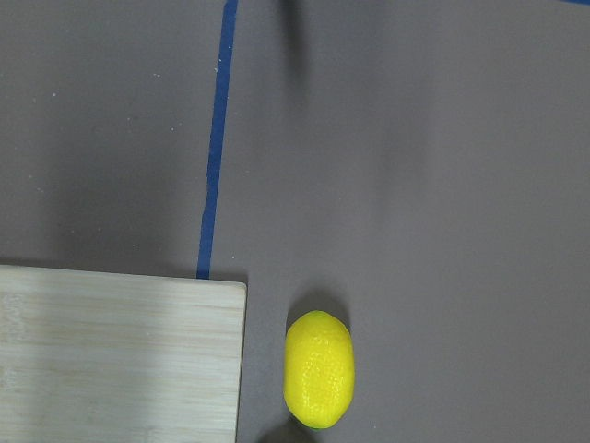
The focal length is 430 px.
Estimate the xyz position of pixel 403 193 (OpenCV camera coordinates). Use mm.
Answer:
(86, -22, 343)

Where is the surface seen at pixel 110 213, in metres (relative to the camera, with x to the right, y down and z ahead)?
(-0.144, -0.005, 0.330)

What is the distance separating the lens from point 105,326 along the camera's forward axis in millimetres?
322

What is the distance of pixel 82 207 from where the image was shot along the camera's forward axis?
32.8 centimetres

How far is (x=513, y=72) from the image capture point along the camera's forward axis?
0.342m

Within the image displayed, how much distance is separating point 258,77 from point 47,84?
15.9 cm

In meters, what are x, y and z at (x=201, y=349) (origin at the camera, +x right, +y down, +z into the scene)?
(-0.073, 0.099, 0.328)

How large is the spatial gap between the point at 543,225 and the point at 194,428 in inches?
12.80

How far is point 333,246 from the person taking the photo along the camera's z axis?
13.47 inches

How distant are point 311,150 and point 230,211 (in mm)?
80

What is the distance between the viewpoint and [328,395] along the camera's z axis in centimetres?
30.4

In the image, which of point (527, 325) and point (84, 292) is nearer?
point (84, 292)

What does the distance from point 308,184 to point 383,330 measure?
0.134 metres

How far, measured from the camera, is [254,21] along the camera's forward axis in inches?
12.87

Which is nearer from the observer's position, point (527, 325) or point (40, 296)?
point (40, 296)

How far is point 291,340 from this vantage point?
0.319 m

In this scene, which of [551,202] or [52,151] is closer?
[52,151]

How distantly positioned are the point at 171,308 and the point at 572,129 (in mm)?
352

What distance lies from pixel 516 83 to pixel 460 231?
12.7 centimetres

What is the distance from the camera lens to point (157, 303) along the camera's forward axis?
324mm

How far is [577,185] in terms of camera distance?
13.85 inches
